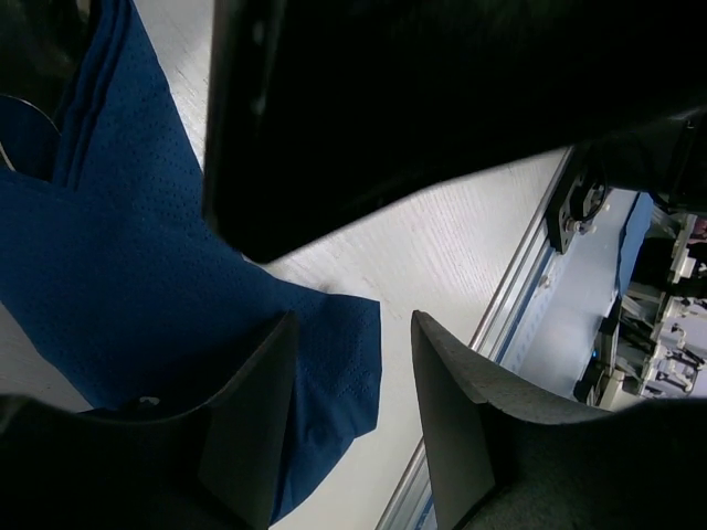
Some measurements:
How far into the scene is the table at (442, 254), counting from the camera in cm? approx. 23.7 centimeters
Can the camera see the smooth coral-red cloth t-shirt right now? no
